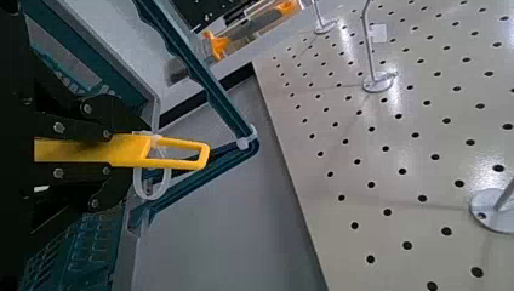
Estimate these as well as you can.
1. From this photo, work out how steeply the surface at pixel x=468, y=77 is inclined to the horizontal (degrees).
1°
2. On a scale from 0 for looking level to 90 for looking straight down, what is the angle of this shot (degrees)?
43°
